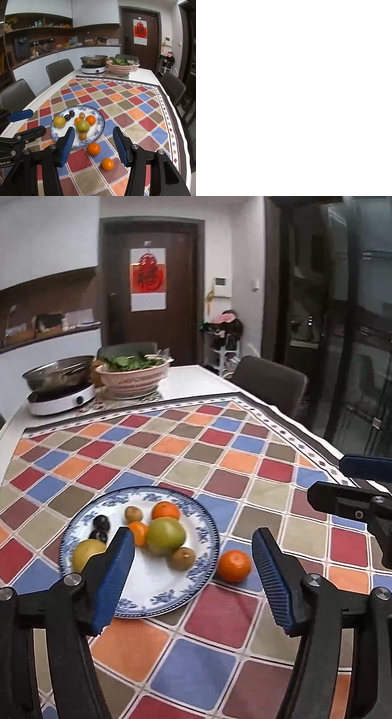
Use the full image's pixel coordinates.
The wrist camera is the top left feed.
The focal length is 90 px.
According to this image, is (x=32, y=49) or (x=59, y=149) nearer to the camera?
(x=59, y=149)

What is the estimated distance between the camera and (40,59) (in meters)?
0.972

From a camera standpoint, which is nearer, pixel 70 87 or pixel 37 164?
pixel 37 164

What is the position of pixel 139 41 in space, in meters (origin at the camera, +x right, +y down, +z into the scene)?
(1.017, -1.374, 1.780)

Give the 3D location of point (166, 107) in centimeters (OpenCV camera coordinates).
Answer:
(38.1, 4.5, 41.6)

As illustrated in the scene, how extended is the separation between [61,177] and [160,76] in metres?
2.282

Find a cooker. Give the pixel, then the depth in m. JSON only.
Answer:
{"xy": [94, 66], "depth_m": 0.805}

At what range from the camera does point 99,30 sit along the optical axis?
1746mm

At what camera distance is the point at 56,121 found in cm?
31.1

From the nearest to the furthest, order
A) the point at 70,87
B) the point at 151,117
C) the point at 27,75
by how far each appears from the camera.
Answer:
the point at 151,117
the point at 70,87
the point at 27,75

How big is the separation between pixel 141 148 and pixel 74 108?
0.376 metres

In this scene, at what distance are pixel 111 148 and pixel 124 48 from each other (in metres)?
2.276

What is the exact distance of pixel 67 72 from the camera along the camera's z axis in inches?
39.74

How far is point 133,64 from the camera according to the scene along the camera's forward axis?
742mm

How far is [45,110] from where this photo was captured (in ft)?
1.412

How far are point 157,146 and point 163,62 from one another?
207.2 cm

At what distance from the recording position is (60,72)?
941 millimetres

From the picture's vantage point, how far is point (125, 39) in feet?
6.132
